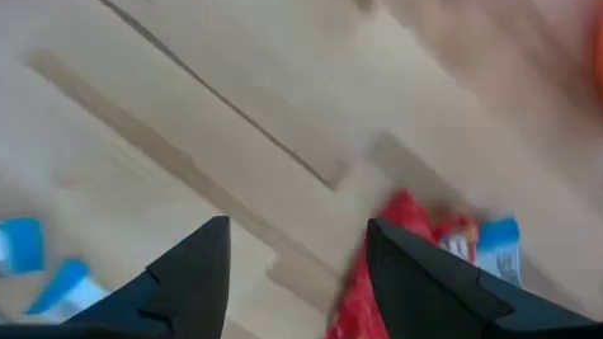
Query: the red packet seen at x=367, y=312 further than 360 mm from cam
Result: No
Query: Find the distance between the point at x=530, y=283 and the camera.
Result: 256 mm
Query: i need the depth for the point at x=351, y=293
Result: 226 mm
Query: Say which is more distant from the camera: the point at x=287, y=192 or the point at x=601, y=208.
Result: The point at x=601, y=208
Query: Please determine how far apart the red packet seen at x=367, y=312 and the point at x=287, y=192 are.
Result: 79 mm
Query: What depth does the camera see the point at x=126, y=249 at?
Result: 201 mm
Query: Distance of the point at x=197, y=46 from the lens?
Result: 194 mm
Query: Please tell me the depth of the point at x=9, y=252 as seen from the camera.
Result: 175 mm
